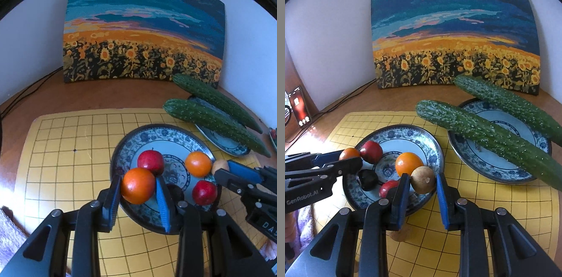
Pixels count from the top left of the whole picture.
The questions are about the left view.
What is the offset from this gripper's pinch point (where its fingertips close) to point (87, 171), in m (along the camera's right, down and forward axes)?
(-0.060, -0.003, 0.016)

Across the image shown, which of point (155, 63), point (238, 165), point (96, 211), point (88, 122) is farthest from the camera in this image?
point (155, 63)

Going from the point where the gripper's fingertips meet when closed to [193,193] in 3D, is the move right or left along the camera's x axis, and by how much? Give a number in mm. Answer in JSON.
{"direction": "right", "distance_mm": 64}

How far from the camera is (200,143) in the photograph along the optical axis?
7.21 inches

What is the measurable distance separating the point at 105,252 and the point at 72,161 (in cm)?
11.5

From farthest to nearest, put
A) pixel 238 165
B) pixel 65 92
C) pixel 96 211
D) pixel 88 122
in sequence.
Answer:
pixel 65 92 → pixel 88 122 → pixel 238 165 → pixel 96 211

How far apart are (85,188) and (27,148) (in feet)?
0.381

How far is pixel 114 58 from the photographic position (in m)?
0.267

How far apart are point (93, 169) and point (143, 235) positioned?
9.5 cm

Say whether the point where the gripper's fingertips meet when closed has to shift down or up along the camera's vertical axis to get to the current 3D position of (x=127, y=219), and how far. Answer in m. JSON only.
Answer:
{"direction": "down", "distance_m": 0.044}

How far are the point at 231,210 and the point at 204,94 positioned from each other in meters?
0.222

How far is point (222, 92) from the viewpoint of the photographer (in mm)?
405

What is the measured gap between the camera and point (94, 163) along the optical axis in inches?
6.01

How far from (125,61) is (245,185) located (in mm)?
332

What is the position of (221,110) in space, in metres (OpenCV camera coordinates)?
(0.187, -0.066, 0.245)

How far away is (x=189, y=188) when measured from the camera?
0.481 feet

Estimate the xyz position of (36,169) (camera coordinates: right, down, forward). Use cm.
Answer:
(-13.4, 3.9, 12.9)

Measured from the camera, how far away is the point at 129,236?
0.350ft

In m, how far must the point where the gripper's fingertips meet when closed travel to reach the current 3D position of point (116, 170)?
0.026

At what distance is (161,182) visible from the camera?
0.338 ft

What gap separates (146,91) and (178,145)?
0.156 m

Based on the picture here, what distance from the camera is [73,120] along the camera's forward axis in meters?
0.190

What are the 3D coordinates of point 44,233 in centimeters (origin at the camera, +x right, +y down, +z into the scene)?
(-5.3, 5.2, 4.4)

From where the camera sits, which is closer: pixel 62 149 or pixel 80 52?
pixel 62 149

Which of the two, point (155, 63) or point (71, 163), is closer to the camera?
point (71, 163)

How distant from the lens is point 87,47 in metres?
0.232

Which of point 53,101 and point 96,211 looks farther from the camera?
point 53,101
